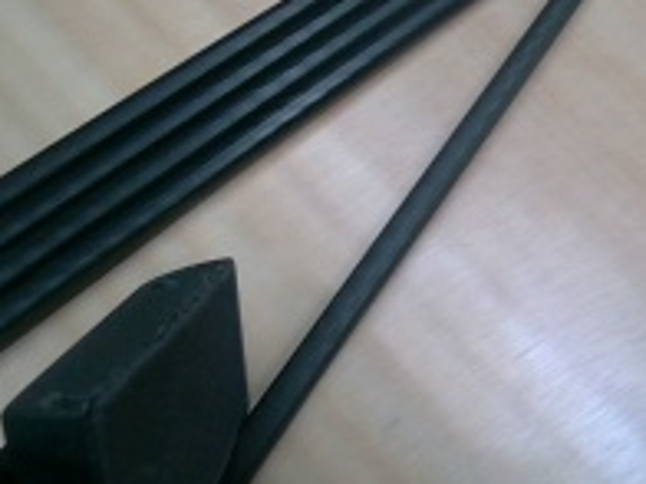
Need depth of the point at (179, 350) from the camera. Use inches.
3.0 inches.
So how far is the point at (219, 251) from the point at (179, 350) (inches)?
1.5 inches.
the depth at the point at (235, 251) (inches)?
4.4 inches.
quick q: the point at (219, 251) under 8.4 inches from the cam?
Yes.
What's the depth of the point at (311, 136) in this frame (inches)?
4.7 inches.
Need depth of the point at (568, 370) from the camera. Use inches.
3.9 inches.
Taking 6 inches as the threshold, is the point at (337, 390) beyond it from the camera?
No.
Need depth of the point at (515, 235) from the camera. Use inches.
4.2 inches.
